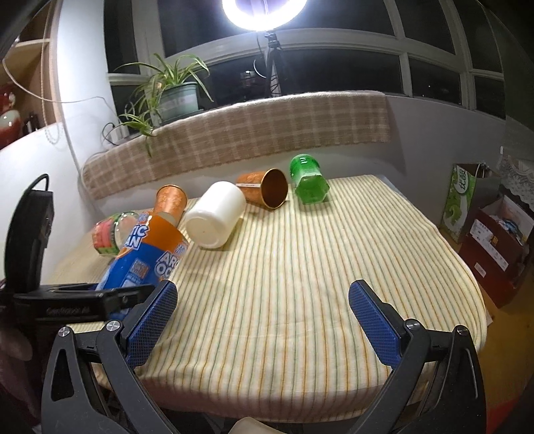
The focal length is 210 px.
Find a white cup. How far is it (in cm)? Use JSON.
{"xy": [210, 222], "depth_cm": 27.1}
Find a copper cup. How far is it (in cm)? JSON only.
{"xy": [267, 189], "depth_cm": 38.3}
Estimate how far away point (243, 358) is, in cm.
15.9
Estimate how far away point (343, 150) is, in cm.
44.4
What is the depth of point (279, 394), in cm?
12.4
